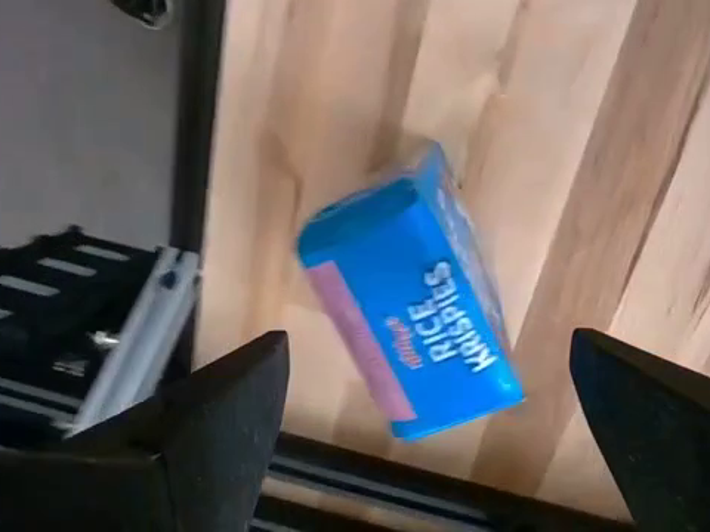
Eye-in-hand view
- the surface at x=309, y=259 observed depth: 5in
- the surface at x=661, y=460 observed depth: 3in
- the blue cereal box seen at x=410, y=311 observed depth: 5in
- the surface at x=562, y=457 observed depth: 11in
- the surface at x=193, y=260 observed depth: 11in
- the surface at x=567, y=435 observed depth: 11in
